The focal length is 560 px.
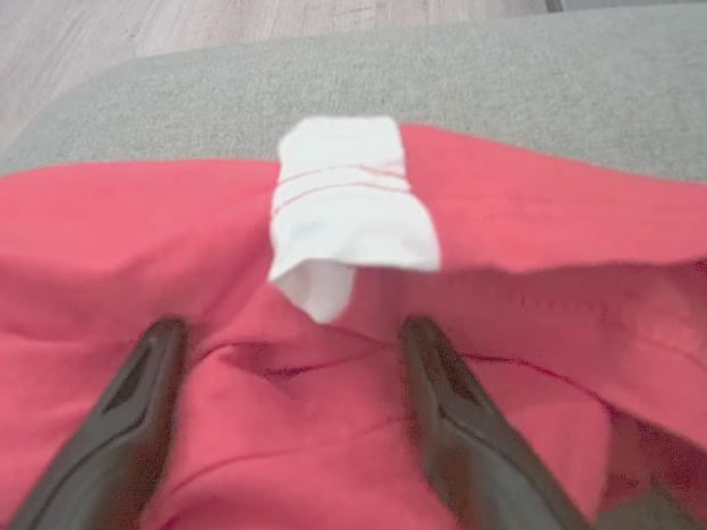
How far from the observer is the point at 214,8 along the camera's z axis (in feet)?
3.504

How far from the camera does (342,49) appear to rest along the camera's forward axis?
273mm

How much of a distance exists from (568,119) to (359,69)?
0.307ft

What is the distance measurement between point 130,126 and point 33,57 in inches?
39.13

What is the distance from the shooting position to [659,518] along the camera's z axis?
13.0 cm

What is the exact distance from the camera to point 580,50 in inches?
9.91

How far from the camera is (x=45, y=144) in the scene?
0.830 feet

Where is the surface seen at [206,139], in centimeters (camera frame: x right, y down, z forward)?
(-6.4, -5.4, 23.9)

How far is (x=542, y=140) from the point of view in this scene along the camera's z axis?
0.697 feet

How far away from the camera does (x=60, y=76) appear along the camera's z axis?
38.35 inches

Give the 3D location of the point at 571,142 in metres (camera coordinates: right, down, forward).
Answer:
(0.078, -0.044, 0.211)

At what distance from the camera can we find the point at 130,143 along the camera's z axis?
246 millimetres

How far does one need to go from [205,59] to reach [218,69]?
0.017 meters

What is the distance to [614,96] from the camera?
0.744ft

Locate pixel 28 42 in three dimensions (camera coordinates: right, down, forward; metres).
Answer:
(-0.653, -0.453, 1.066)
